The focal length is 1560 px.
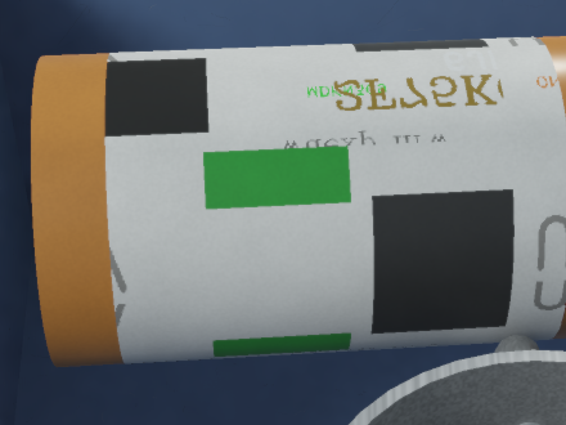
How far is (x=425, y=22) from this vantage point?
475 millimetres

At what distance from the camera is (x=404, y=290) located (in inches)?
12.93

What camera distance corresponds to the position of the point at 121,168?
0.32 meters

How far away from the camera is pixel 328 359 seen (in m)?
0.47

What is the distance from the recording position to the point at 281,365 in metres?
0.47

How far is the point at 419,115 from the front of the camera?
0.33 m

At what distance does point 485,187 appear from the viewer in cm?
32.2

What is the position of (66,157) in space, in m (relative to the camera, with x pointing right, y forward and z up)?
(-0.044, 0.321, 0.011)

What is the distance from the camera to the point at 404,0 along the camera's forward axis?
46.9 cm

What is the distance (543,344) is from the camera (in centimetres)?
46.7
